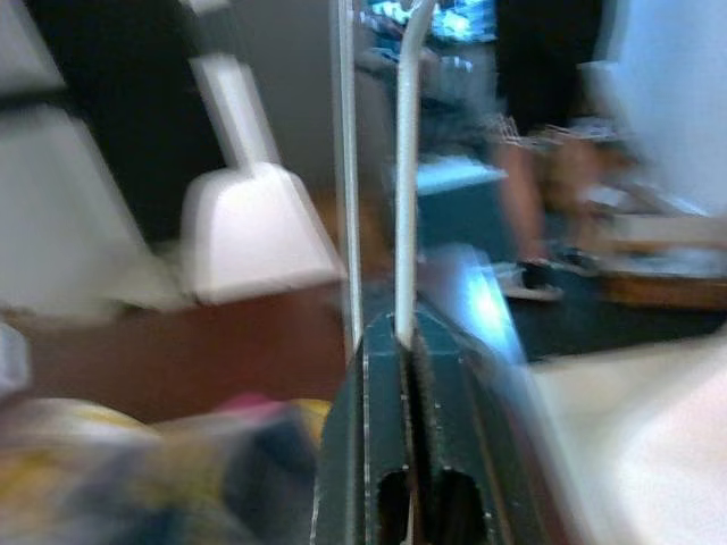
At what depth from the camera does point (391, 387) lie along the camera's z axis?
0.256 feet

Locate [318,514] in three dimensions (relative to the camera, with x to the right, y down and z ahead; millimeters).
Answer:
(-6, 35, 63)

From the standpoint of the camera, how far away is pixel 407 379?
87 mm

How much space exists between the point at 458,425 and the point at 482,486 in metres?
0.010

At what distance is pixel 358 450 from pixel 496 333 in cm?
43.2

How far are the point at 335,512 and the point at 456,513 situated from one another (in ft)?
0.057

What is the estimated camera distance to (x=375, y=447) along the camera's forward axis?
0.068 meters

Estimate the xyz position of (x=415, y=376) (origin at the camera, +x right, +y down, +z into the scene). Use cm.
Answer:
(1.0, 2.1, 8.7)

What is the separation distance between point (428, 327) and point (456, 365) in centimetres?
1.3

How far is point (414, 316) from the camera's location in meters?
0.101

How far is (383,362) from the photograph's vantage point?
3.29 inches

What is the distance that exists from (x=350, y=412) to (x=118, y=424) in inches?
18.40

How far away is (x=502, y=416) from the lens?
7.8 centimetres

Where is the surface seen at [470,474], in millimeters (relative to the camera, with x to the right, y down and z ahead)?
(15, 29, 64)

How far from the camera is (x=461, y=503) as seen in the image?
6.4 cm

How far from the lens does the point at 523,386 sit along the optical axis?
40.1 cm

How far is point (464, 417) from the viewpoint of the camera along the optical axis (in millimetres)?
72
